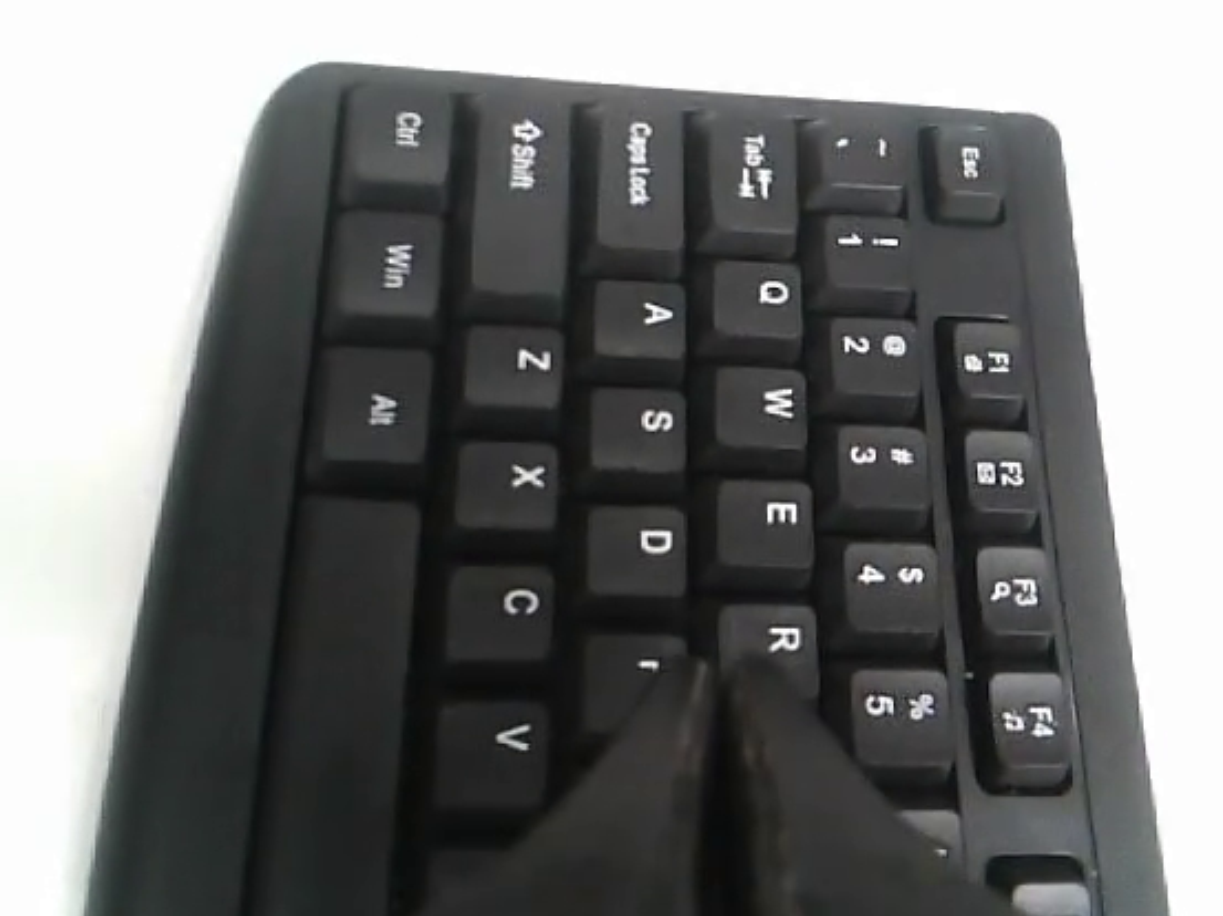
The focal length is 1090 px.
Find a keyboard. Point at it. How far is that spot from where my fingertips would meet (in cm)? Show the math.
Where the fingertips would meet: at (721, 791), depth ≈ 12.0 cm
Keyboard: at (591, 381), depth ≈ 16.7 cm
Forward = object depth - fingertip depth = 16.7 - 12.0 = 4.7 cm
Right of the fingertips ≈ -1.9 cm
Down from the fingertips ≈ -5.0 cm
Distance = sqrt(forward^2 + right^2 + down^2) = sqrt(4.7^2 + (-1.9)^2 + (-5.0)^2) = 7.1 cm
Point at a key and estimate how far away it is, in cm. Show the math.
Position in the image: (370, 392)
Edges: (364, 484), (376, 348)
Size in pixels = sqrt((376 - 364)^2 + (484 - 348)^2) = 137 px
Real size ≈ 2.1 cm
Depth = focal length * real size / size in pixels = 1090 * 2.1 / 137 = 16.7 cm
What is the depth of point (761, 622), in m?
0.156
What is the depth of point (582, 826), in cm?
7.9
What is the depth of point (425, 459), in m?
0.158
